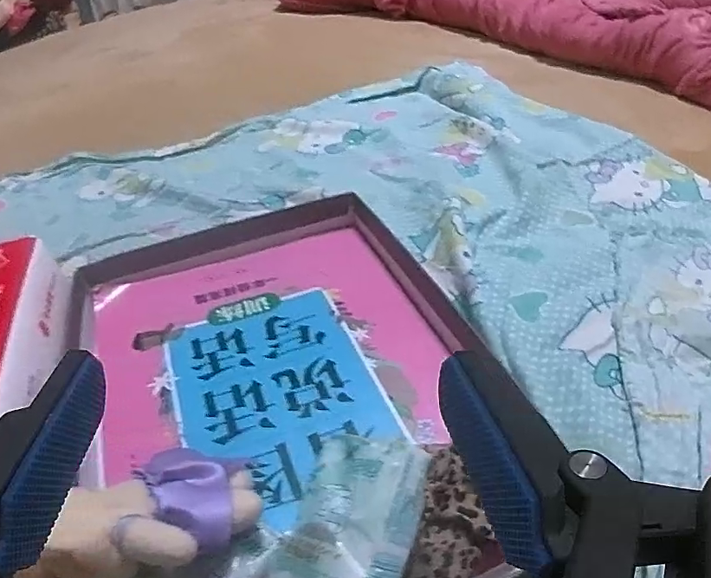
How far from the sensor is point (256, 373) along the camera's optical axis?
0.315m

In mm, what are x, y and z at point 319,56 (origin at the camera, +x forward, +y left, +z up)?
(804, 51, 372)

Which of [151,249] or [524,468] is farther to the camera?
[151,249]

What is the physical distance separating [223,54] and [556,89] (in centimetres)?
59.7

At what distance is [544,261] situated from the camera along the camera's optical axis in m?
0.364

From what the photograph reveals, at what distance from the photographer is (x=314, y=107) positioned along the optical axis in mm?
633

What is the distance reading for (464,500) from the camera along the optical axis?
0.211 metres

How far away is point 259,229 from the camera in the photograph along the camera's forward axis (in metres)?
0.402

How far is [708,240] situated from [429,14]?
709mm

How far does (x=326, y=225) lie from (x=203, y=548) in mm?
280

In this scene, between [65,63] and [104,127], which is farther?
[65,63]

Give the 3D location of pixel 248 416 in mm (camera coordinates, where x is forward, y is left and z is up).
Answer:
(290, 58, -72)

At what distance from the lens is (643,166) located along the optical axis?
1.421ft

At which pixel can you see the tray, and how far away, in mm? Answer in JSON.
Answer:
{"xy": [374, 229], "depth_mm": 389}

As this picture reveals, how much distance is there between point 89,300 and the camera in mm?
356

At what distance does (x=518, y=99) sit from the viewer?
0.546m

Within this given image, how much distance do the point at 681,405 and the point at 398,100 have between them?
19.57 inches

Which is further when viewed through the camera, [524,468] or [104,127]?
[104,127]
